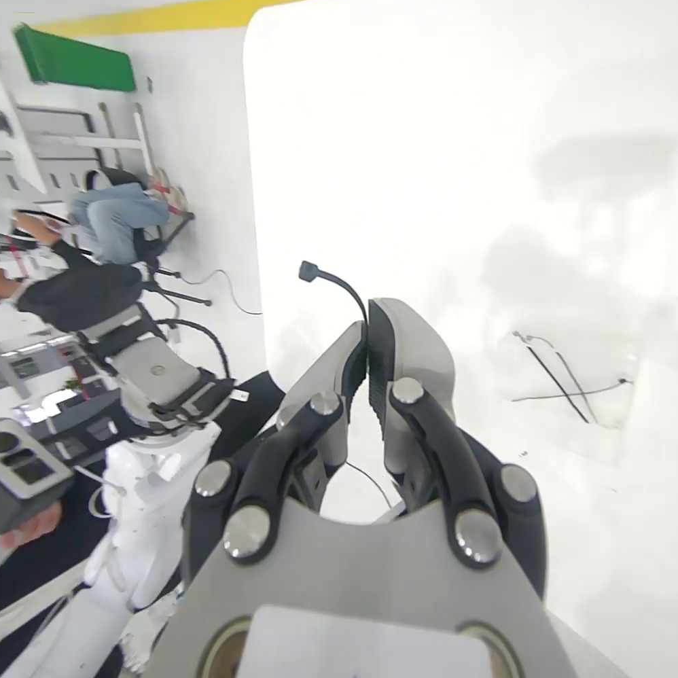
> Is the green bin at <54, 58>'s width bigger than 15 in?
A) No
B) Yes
A
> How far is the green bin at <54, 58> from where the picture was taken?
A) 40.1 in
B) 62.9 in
B
